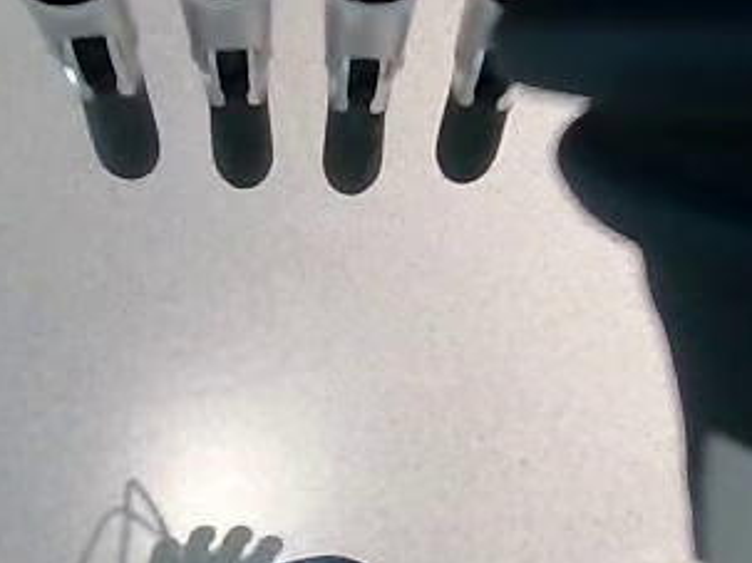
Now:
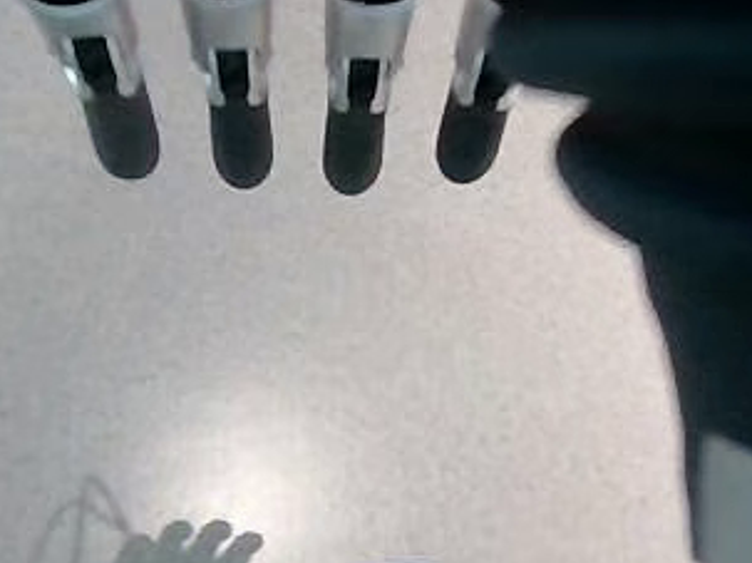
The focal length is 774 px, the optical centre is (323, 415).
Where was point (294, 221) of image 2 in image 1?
[167, 245]
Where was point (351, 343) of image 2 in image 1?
[235, 356]
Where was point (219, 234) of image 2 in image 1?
[95, 266]
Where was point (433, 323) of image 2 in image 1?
[312, 327]
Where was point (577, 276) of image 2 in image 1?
[444, 264]
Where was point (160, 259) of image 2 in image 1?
[39, 298]
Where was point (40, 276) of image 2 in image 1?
out of view
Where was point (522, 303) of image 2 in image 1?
[395, 297]
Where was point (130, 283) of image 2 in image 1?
[12, 326]
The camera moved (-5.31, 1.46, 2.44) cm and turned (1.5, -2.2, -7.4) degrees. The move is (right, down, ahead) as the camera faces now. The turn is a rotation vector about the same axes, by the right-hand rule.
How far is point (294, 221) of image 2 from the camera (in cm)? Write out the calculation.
In image 1: (167, 245)
Lens distortion: small
With the camera's turn undone = (167, 245) rotated by (-1.5, 2.2, 7.4) degrees = (220, 251)
Disparity in x = 220 − 294 = -74 px
Pixels from centre = 220 − 323 = -103 px
Depth = (focal length × move right − pixels from centre × move ahead) ÷ disparity = (774 × (-5.31) − (-103) × 2.44) ÷ (-74) = (-4109.94 − (-251.32)) ÷ (-74) = -3858.62 ÷ (-74) = 52.1 cm
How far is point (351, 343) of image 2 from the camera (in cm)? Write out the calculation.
In image 1: (235, 356)
Lens distortion: small
With the camera's turn undone = (235, 356) rotated by (-1.5, 2.2, 7.4) degrees = (272, 368)
Disparity in x = 272 − 351 = -79 px
Pixels from centre = 272 − 323 = -51 px
Depth = (focal length × move right − pixels from centre × move ahead) ÷ disparity = (774 × (-5.31) − (-51) × 2.44) ÷ (-79) = (-4109.94 − (-124.44)) ÷ (-79) = -3985.5 ÷ (-79) = 50.4 cm
